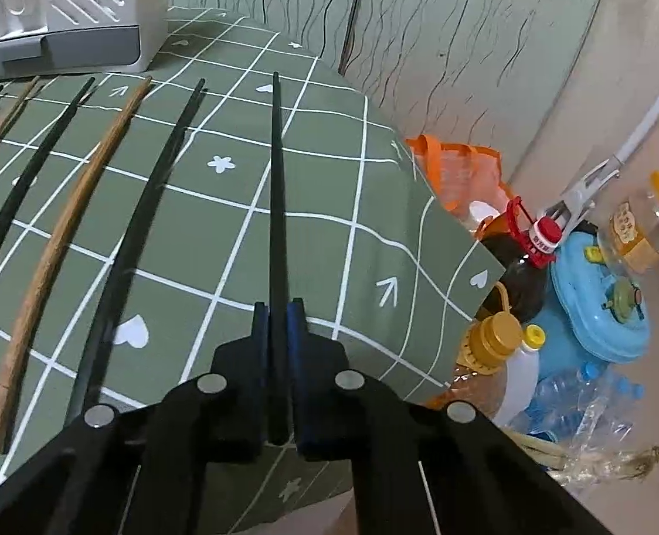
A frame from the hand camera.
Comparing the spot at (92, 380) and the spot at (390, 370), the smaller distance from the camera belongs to the spot at (92, 380).
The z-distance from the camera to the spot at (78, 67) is 192 millimetres.
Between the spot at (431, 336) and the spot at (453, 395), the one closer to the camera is the spot at (431, 336).
